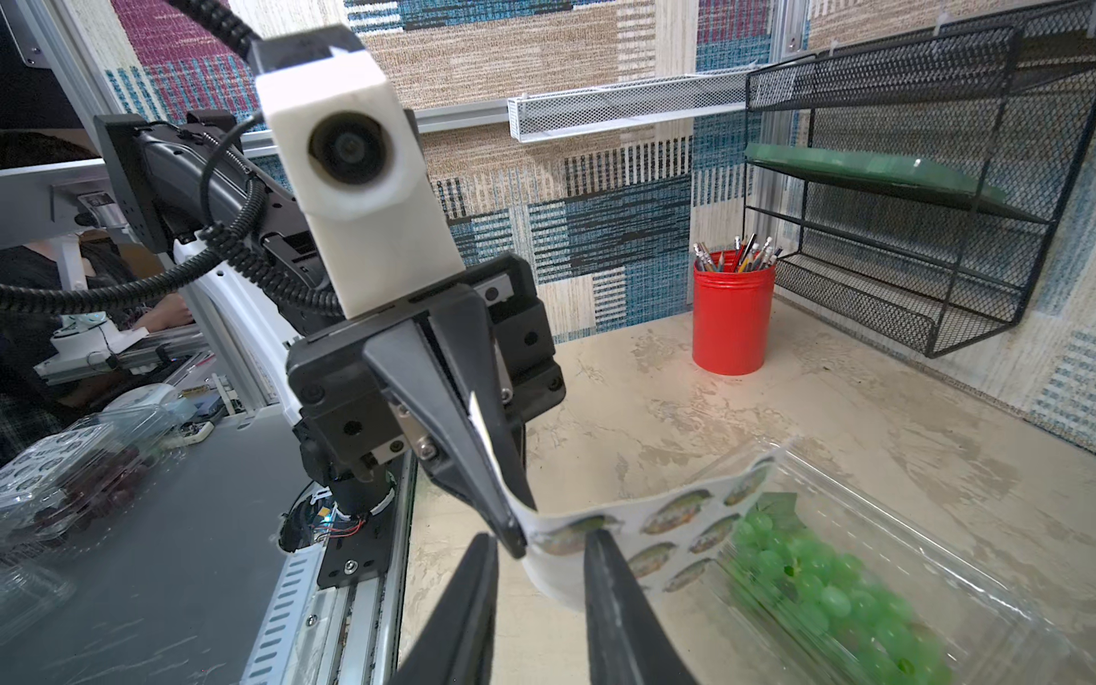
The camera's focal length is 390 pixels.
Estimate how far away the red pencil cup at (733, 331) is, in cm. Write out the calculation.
Actual size ≈ 15.2 cm
Edges: (733, 375), (734, 273)
Size in pixels = √((734 − 733)² + (375 − 273)²) = 102 px
Depth = focal length × actual size ÷ size in pixels = 390 × 15.2 ÷ 102 = 58.1 cm
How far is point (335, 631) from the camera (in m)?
0.362
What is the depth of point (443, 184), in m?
0.653
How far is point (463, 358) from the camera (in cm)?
14.1
